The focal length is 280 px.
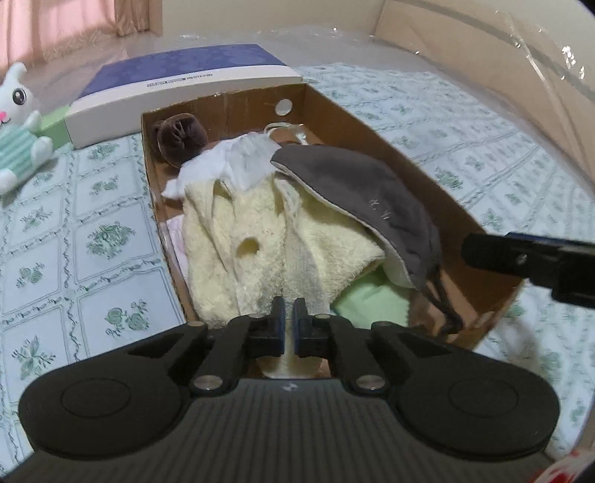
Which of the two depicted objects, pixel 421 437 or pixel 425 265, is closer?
pixel 421 437

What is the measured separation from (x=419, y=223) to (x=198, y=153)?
0.231 metres

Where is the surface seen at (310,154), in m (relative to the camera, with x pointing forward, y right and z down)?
(0.206, 0.016, -0.063)

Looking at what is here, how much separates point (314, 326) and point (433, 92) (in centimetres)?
78.2

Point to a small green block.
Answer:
[55,120]

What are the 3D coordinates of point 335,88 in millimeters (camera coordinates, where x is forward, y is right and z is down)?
(489, 90, -292)

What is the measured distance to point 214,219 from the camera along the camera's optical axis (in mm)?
180

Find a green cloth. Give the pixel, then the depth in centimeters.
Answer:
(372, 301), 18.1 centimeters

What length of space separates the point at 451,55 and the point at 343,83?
104.0cm

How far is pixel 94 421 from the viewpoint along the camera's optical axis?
3.8 cm

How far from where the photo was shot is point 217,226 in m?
0.176

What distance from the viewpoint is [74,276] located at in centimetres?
18.8

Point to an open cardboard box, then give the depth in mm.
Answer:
(354, 131), 283 mm

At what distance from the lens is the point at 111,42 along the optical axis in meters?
1.018

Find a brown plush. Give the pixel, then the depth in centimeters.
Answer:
[182, 137], 26.0 centimeters

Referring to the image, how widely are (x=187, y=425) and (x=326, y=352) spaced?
0.204 ft

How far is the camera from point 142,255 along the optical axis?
0.695ft

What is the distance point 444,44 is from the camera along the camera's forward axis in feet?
3.278

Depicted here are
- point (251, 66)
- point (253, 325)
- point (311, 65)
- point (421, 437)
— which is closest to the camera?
point (421, 437)

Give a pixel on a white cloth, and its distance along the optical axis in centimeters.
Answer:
(209,167), 24.7 centimeters

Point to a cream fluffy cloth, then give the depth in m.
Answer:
(237, 230), 0.164 m

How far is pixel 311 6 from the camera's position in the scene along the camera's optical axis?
3.402 ft

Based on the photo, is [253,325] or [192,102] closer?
[253,325]
